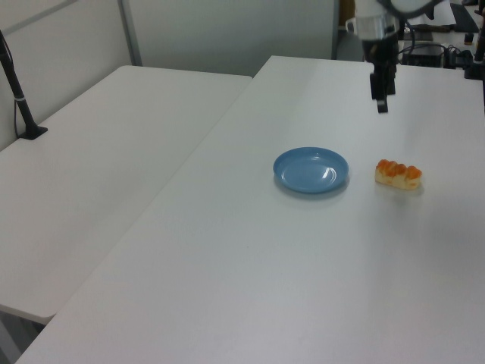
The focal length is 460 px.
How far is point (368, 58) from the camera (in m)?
1.02
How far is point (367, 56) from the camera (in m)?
1.02
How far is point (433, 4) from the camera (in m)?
0.83
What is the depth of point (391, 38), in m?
0.99
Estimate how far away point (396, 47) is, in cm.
100.5
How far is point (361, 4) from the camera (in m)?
0.96
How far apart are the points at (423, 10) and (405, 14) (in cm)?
3.0
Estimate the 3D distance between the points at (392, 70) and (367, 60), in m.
0.08
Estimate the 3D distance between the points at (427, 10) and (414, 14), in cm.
2.3
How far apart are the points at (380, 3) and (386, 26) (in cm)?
5.0
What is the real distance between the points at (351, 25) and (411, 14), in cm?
20.5
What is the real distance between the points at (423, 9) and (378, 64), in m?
0.18
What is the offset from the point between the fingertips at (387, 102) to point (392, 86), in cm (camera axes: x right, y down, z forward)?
1.6, -4.1, 1.7
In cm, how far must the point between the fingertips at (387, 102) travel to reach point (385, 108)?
5.7
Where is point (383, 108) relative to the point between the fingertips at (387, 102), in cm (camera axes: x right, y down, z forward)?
-2.4, 2.1, -5.0
